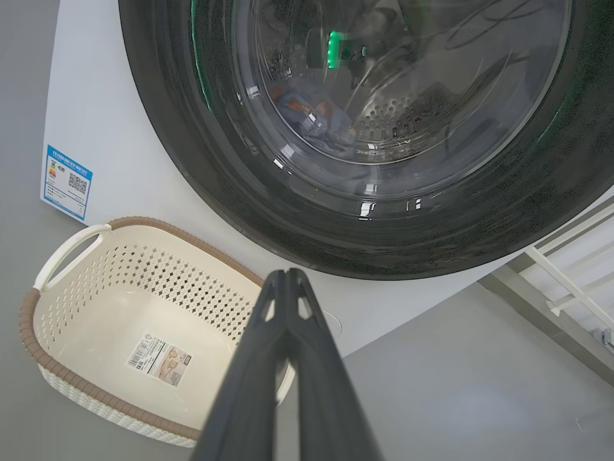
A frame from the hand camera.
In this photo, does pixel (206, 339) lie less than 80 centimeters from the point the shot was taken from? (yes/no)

yes

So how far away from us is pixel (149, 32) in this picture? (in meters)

approximately 0.274 meters

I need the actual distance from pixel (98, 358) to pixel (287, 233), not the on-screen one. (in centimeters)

approximately 31.2 centimeters

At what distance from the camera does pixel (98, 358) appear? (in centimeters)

approximately 41.2 centimeters

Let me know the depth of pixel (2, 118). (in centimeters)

approximately 52.5 centimeters

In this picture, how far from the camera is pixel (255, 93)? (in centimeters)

approximately 34.2 centimeters

